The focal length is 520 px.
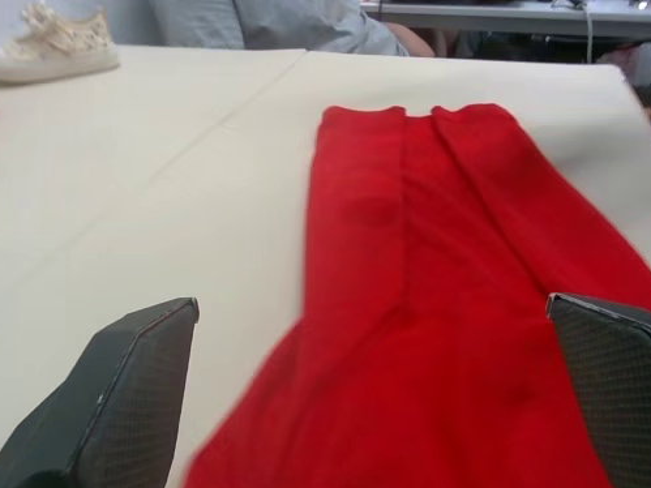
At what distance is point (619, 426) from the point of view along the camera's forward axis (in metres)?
0.077

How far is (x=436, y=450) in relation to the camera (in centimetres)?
18.8

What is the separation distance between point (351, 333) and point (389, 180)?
160 mm

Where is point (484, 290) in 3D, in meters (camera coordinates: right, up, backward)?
(0.083, -0.025, -0.269)

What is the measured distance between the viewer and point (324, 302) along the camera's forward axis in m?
0.264

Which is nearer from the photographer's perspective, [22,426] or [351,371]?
[22,426]

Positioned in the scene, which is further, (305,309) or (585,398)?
(305,309)

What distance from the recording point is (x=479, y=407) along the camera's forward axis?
20.4 centimetres

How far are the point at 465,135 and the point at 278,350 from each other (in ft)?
0.923

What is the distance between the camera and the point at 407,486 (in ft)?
0.577

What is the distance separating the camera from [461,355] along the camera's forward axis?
229mm

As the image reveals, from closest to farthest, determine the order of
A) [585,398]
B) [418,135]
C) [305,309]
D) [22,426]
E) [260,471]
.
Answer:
[22,426], [585,398], [260,471], [305,309], [418,135]

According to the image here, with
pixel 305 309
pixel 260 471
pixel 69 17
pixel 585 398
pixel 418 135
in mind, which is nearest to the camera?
pixel 585 398

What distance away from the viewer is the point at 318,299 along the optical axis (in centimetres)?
26.7

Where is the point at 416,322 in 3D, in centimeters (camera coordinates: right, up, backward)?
(4.4, -3.8, -24.8)

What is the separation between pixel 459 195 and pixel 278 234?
12.7cm

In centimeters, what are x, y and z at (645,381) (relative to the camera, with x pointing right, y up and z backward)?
(4.5, -1.9, -7.2)

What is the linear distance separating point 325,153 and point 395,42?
66.0 centimetres

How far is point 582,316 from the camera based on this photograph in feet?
0.289

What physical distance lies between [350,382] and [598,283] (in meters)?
0.151

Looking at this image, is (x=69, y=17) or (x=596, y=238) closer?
(x=596, y=238)

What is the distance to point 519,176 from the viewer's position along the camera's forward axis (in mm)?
377
